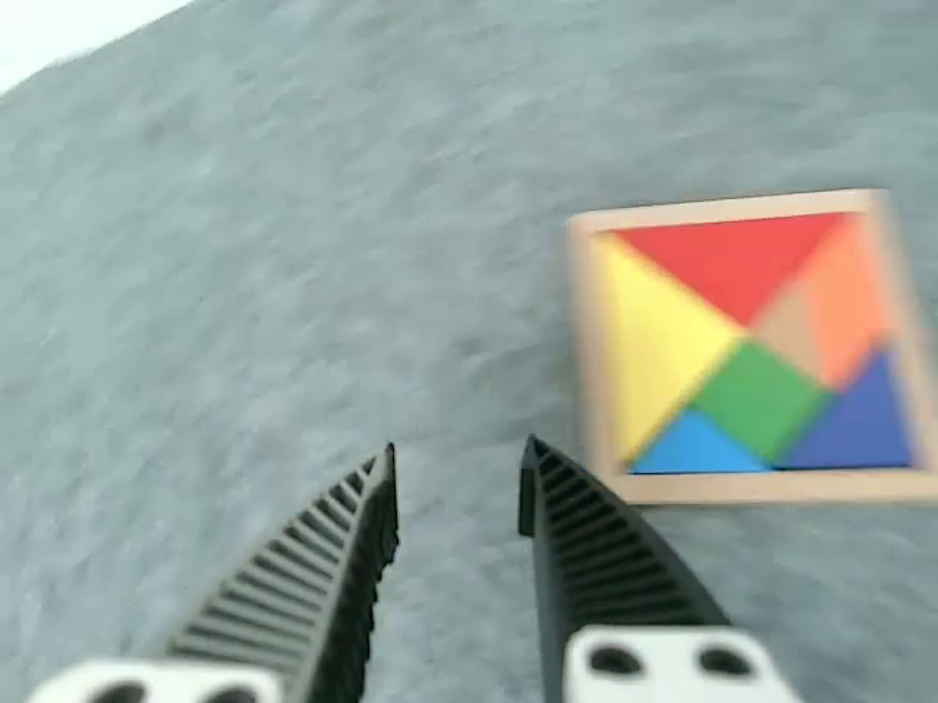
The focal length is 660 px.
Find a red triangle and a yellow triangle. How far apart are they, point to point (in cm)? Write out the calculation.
Red triangle: at (735, 262), depth ≈ 25.8 cm
Yellow triangle: at (669, 337), depth ≈ 25.4 cm
Difference in the image plane ≈ 3.9 cm
Depth difference = 25.8 - 25.4 = 0.4 cm
Straight-line distance = sqrt(difference in the image plane^2 + depth difference^2) = sqrt(3.9^2 + 0.4^2) = 3.9 cm
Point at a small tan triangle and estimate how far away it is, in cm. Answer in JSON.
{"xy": [783, 325], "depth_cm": 25.4}
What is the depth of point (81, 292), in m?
0.311
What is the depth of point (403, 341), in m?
0.279
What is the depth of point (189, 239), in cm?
31.1
